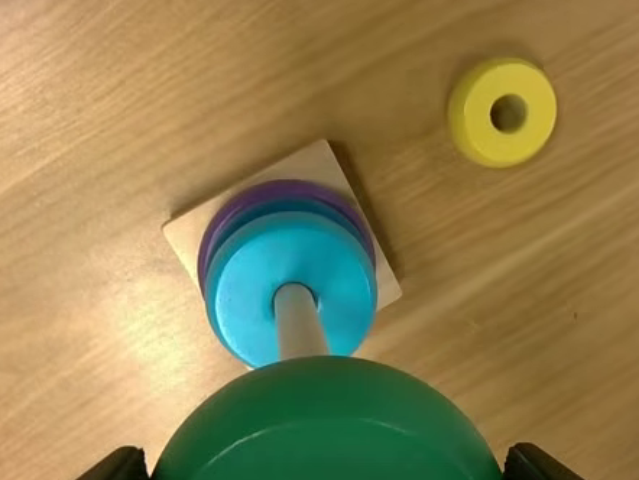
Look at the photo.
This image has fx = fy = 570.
What's the straight distance from point (513, 433) over to point (554, 334) (millimeters)? Answer in JSON.
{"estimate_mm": 62}
What's the straight distance from point (457, 336) over to point (534, 268) (millimeters)? Answer in JSON.
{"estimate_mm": 53}
What's the straight distance from point (3, 281) over to point (9, 211) (millimeters)? Answer in JSON.
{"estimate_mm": 34}
the depth at point (534, 107) (millimeters)? Answer in JSON.
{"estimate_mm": 256}
What's the z-distance of point (3, 281) from the camera (millimeters)? Answer in JSON.
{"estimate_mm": 270}
Find the distance between point (9, 211) and the camera. In millimeters, please. Answer in JSON.
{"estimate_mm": 264}
